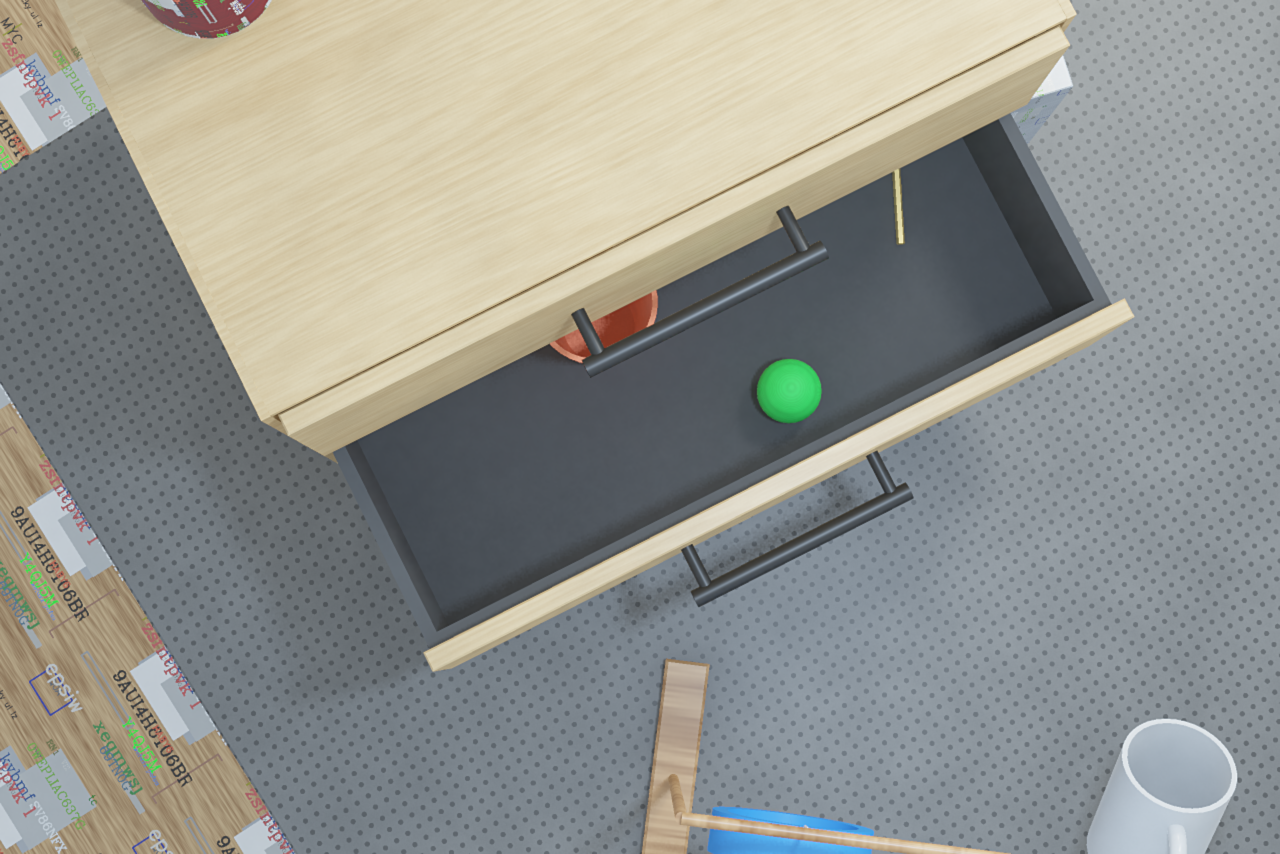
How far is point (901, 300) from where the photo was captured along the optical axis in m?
1.41

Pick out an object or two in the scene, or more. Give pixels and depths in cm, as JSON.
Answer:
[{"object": "ball", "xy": [789, 391], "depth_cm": 136.3}]

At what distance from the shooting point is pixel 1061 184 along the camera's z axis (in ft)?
5.14

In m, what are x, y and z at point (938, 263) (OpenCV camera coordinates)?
(0.188, -0.103, 1.411)

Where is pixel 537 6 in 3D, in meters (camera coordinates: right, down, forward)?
(-0.052, -0.215, 1.144)

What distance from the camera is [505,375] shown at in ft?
4.61

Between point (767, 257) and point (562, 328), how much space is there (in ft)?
0.72

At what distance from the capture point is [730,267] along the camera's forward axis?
1411 millimetres

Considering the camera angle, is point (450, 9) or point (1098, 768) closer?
point (450, 9)

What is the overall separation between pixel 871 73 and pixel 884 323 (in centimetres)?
29.3

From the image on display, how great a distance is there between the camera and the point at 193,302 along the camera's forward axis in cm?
155.8

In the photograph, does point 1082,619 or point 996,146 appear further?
point 1082,619

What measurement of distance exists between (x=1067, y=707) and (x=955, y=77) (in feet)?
1.80

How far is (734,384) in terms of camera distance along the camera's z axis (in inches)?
55.27

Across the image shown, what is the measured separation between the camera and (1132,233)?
1.56 meters

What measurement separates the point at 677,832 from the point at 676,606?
153 millimetres

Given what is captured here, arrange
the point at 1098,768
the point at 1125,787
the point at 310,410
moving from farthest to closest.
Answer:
the point at 1098,768, the point at 1125,787, the point at 310,410

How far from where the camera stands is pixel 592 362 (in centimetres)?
119.4
